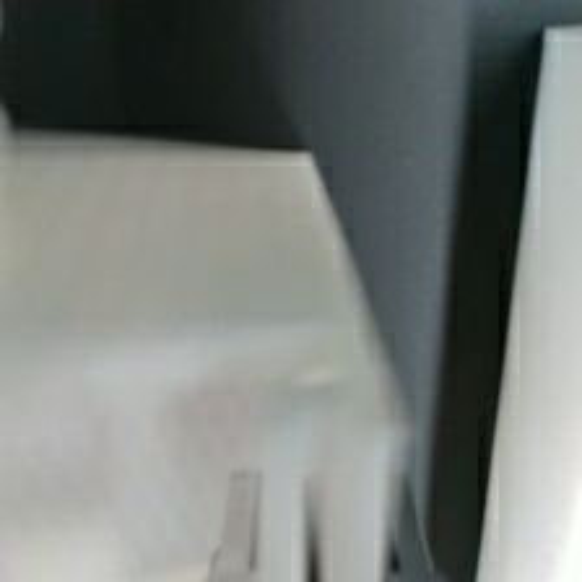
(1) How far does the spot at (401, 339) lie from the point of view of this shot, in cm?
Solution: Estimated at 11 cm.
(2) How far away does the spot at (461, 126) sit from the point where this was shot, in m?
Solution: I'd say 0.10 m.
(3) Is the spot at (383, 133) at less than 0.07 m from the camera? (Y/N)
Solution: N.
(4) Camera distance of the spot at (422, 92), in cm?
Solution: Approximately 9 cm.
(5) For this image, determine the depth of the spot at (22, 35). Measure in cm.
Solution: It's about 8 cm away.
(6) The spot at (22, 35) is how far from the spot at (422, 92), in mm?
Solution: Just about 82 mm.
